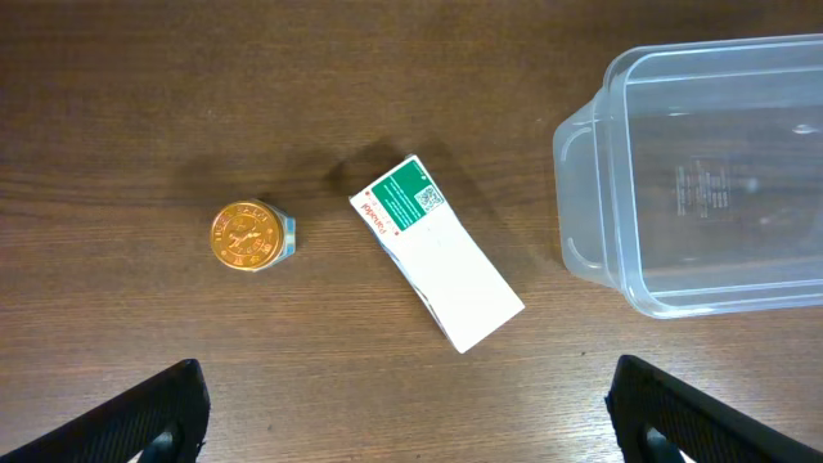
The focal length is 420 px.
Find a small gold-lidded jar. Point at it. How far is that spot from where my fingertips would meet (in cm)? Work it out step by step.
Where the fingertips would meet: at (409, 380), depth ~ 9.5 cm
Small gold-lidded jar: at (252, 229), depth ~ 23.3 cm
Forward = object depth - fingertip depth = 23.3 - 9.5 = 13.8 cm
Right of the fingertips ~ -8.9 cm
Down from the fingertips ~ -3.5 cm
Distance = sqrt(forward**2 + right**2 + down**2) = sqrt(13.8**2 + (-8.9)**2 + (-3.5)**2) = 16.8 cm
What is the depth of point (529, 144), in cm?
30.0
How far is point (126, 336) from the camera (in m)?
0.278
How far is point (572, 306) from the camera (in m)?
0.301
